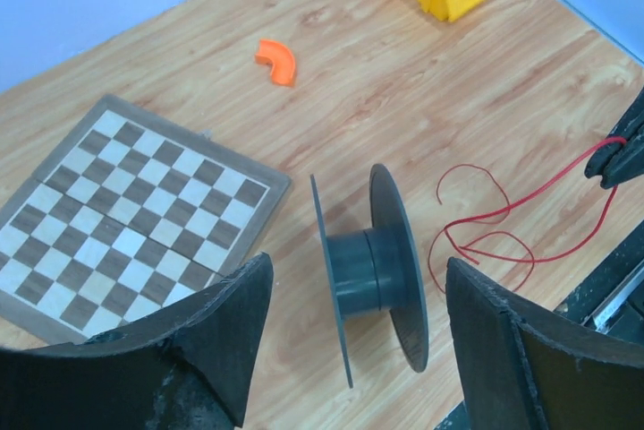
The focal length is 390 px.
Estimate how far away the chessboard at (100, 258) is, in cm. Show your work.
True span ≈ 28.7 cm
Edges: (35, 334), (205, 138)
Apparent span = √((205 − 35)² + (334 − 138)²) = 259 px
Depth = focal length × true span ÷ apparent span = 390 × 28.7 ÷ 259 = 43.2 cm
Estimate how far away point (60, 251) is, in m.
0.44
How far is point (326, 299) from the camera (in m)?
0.46
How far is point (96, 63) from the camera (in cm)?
56.4
